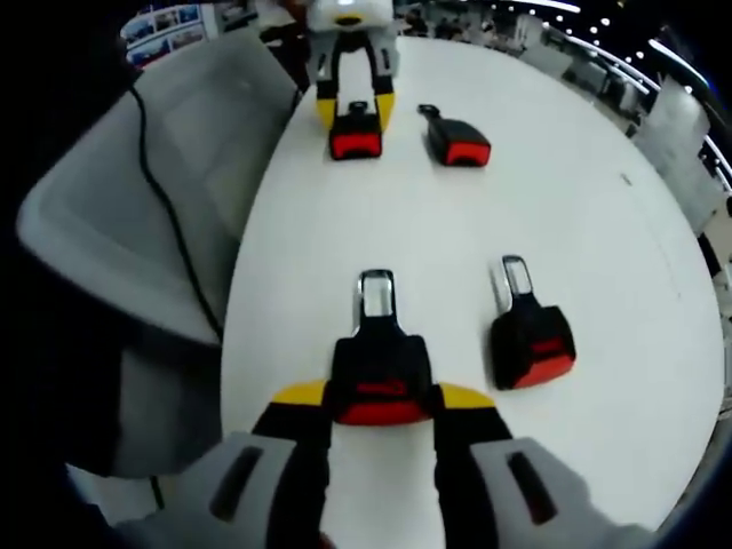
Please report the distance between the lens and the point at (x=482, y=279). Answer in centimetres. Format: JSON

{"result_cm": 15.4}

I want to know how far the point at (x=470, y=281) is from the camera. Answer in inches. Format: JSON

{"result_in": 6.0}

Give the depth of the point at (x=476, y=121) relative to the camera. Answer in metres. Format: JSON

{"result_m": 0.260}

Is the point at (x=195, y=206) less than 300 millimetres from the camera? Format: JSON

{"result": true}

